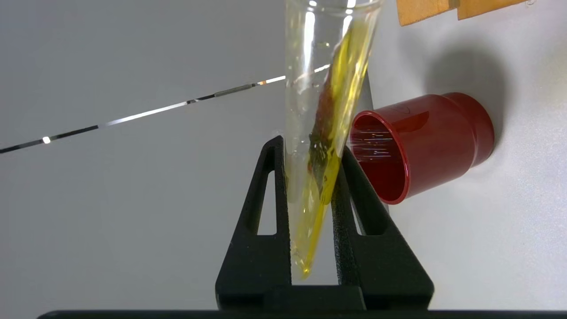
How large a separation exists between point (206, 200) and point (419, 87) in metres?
0.280

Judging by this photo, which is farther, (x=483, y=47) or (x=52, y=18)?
(x=52, y=18)

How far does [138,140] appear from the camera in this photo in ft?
1.089

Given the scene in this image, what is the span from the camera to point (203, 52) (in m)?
0.330

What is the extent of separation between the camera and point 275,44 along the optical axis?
348mm

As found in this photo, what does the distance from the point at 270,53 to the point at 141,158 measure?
0.654 ft

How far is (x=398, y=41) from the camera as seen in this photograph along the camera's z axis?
1.004 feet

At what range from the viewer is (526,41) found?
0.192m

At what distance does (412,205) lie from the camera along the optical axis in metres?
0.380

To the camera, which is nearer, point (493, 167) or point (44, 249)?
point (493, 167)

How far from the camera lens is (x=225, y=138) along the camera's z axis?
35.6 cm

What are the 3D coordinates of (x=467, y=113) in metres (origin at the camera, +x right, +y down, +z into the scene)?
(0.150, -0.035, 0.227)

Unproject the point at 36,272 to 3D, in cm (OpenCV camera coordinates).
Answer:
(-28.6, 13.5, 33.1)

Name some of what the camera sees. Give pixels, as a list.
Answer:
- wooden rack (443, 8)
- yellow tube (325, 133)

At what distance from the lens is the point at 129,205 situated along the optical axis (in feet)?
1.124

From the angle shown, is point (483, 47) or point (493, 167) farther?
point (493, 167)

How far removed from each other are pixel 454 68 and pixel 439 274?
0.857 feet

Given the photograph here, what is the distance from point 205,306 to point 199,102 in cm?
27.5
